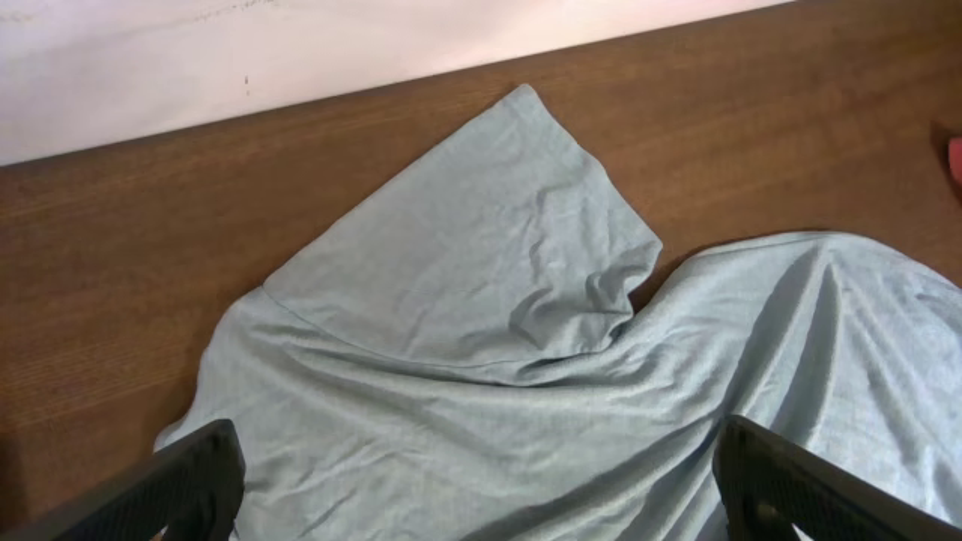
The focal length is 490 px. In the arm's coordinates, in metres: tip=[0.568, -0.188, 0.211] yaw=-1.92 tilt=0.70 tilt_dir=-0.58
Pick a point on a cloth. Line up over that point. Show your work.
Cloth: pixel (442, 377)
Going straight down, the gripper lands at: (414, 401)
Offset right in the picture ≈ 0.016 m
Offset up in the picture ≈ 0.014 m
Picture right, in the arm's axes = (cos(yaw), sin(yaw)) = (cos(-1.92), sin(-1.92)) = (-0.342, -0.940)
Picture up, in the arm's axes = (-sin(yaw), cos(yaw)) = (0.940, -0.342)
Move = offset right × picture right + offset up × picture up = 0.016 × (-0.342, -0.940) + 0.014 × (0.940, -0.342) = (0.008, -0.020) m
New position = tip + move = (0.568, -0.188) + (0.008, -0.020) = (0.576, -0.208) m
Length of the move = √(0.008² + (-0.020)²) = 0.022 m
Lined up before the move (within 0.02 m)? 0.022 ≥ 0.02, so no
